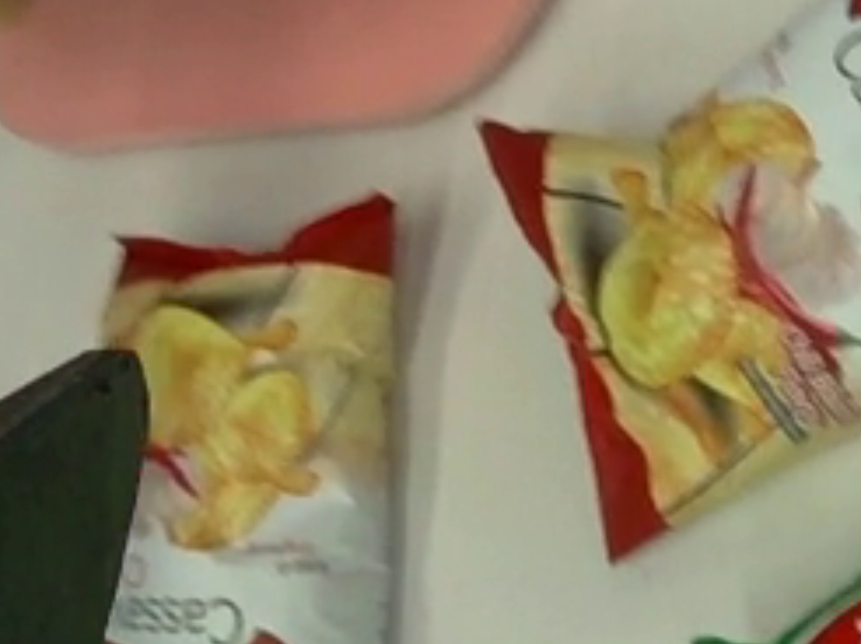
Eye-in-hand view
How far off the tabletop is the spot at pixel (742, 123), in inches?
3.2 inches.
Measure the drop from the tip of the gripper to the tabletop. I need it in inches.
14.5 inches.
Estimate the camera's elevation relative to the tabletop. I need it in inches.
19.4 inches.
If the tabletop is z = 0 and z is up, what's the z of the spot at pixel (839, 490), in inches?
0.0 inches.
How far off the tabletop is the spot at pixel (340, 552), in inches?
1.6 inches.
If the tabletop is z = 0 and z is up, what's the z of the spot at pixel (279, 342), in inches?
2.8 inches.
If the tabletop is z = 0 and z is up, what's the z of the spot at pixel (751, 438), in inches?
1.9 inches.
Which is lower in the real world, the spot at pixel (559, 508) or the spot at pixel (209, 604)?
The spot at pixel (559, 508).
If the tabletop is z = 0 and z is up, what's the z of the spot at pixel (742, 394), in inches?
2.3 inches.
